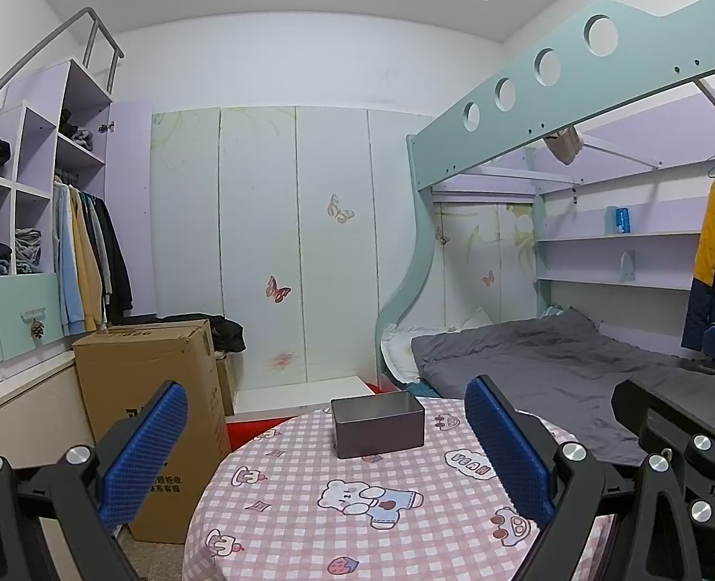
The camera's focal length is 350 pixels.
Judging by eye, pixel (473, 244) is 6.4 ft from the camera.
Judging by eye, pixel (227, 350) is 4.6 ft from the camera.
Judging by eye, pixel (433, 98) is 6.2 ft from the camera.
Judging by eye, pixel (581, 179) is 5.5 ft from the camera.
